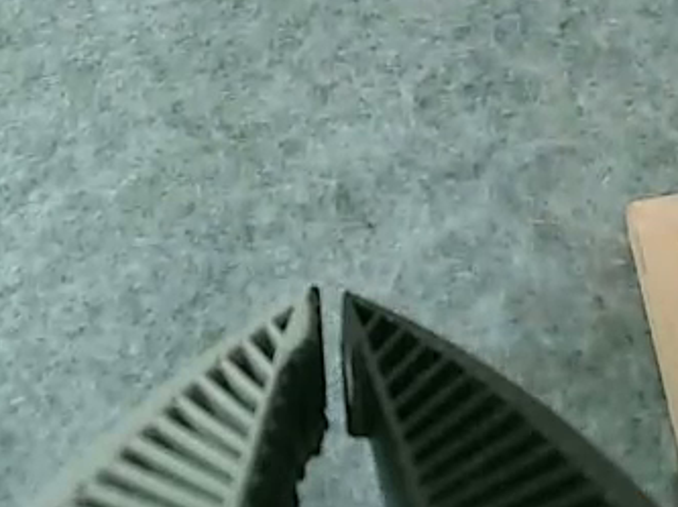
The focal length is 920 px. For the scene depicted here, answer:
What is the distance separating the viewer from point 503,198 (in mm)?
222

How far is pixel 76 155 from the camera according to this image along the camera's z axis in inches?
10.23

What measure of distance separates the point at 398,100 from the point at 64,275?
0.097 meters

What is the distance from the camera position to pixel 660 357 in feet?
0.619

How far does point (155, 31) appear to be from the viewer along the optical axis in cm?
27.5

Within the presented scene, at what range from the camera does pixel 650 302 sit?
0.194 metres

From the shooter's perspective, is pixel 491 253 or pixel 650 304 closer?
pixel 650 304

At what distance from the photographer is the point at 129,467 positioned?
0.095 meters

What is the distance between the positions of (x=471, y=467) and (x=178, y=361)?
140 millimetres

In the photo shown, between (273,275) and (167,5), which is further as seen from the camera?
(167,5)

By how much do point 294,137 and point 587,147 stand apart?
7.7 centimetres

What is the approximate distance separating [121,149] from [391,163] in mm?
77

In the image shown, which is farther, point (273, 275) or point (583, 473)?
point (273, 275)

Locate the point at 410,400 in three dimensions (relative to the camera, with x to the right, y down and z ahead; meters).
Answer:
(0.008, 0.016, 0.105)

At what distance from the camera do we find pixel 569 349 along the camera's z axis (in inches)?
7.97

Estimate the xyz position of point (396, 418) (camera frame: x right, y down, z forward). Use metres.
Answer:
(0.006, 0.018, 0.103)

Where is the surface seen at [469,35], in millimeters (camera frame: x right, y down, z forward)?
(36, -60, 247)

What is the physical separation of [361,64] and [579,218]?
0.252 ft

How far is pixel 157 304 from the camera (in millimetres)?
232

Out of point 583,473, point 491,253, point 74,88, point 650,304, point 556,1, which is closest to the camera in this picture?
point 583,473

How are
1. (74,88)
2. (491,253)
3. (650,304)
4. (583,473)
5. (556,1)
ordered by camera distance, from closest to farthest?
1. (583,473)
2. (650,304)
3. (491,253)
4. (556,1)
5. (74,88)

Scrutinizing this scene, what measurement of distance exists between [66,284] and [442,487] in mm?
169

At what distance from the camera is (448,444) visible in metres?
0.097
